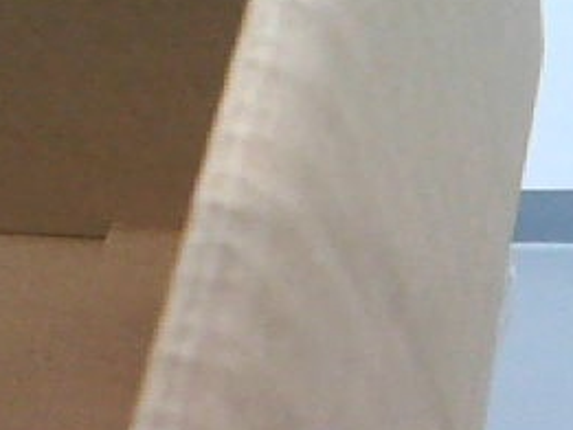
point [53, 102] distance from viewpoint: 11.9 in
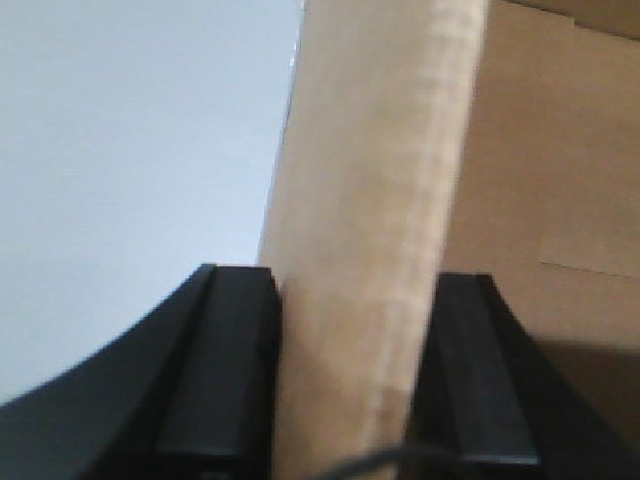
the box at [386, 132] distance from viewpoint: 3.0 in
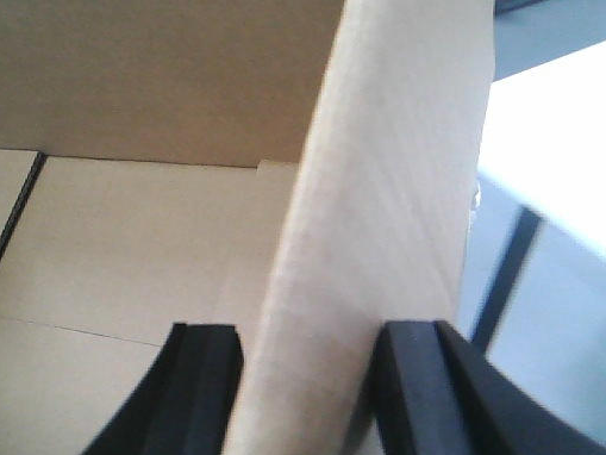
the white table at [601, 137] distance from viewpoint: 28.9 in
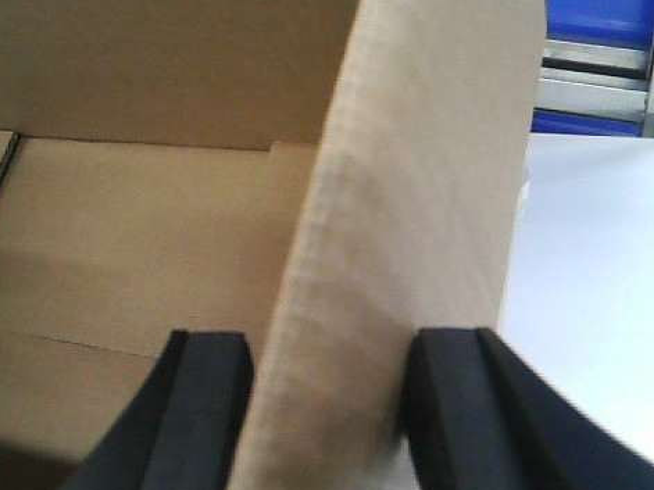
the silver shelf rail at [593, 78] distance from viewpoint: 31.2 in
